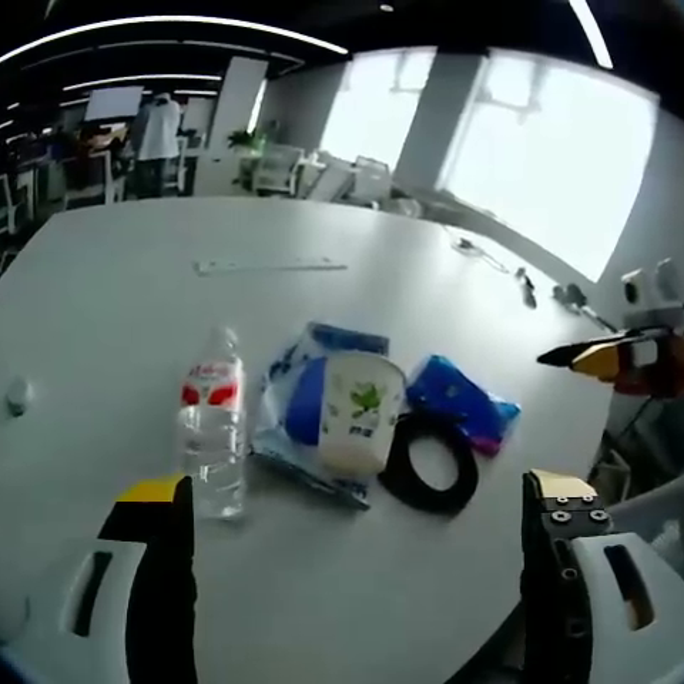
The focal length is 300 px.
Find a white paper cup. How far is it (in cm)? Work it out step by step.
Pixel: (365, 385)
Edge pixels: (356, 475), (367, 352)
Size in pixels = √((367 - 356)² + (475 - 352)²) = 123 px
Actual size ≈ 9.7 cm
Distance from the camera = focal length × actual size / size in pixels = 300 × 9.7 / 123 = 23.7 cm
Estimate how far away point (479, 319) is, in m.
0.591
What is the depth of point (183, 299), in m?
0.369
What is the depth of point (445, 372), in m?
0.338
